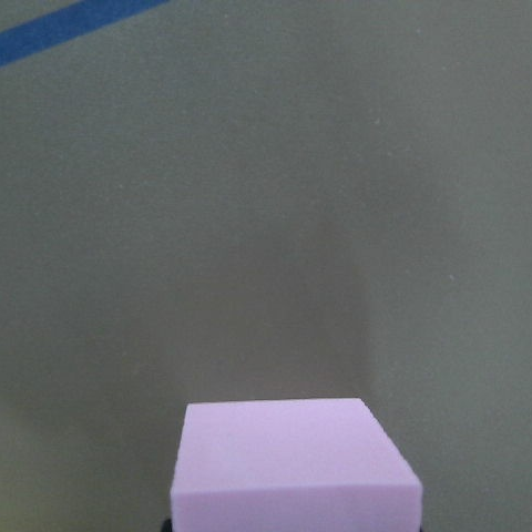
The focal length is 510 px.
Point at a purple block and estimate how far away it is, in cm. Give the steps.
Location: (310, 464)
Edge pixels: (176, 465), (408, 465)
Span in pixels = 408 − 176 = 232 px
True span ≈ 5.6 cm
Depth = focal length × true span / span in pixels = 510 × 5.6 / 232 = 12.3 cm
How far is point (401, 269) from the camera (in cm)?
18.6
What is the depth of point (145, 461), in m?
0.188
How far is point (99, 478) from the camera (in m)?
0.187
